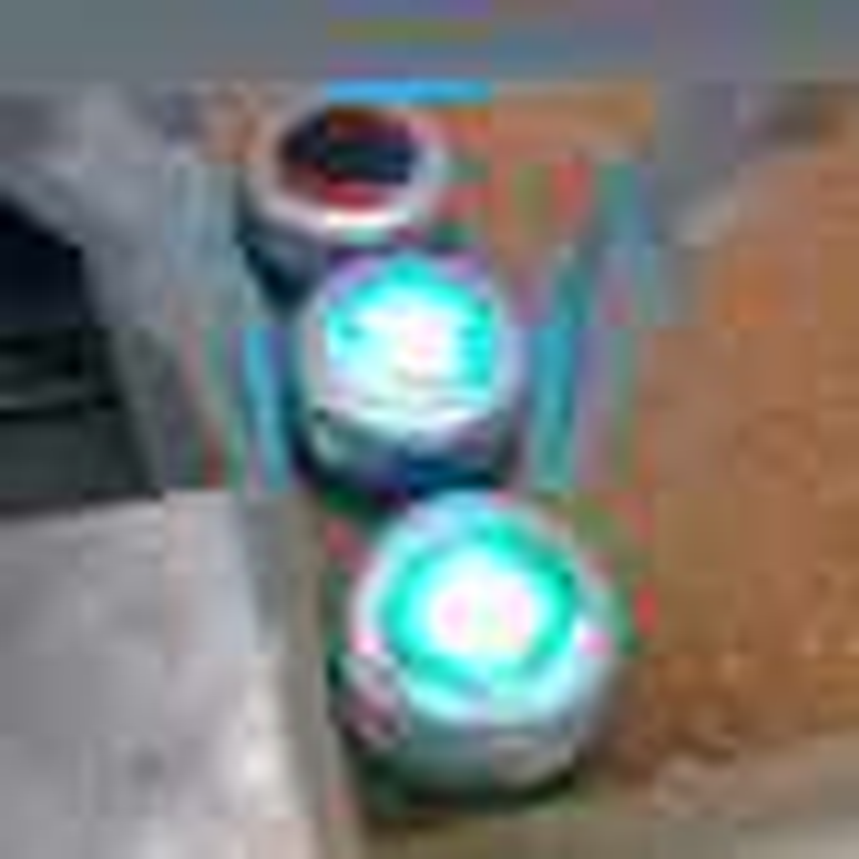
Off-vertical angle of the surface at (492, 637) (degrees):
82°
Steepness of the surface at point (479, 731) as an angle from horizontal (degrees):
48°
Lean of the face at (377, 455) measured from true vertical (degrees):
13°
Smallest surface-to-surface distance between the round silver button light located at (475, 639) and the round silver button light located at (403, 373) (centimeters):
1.5cm
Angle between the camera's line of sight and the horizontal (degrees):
55°
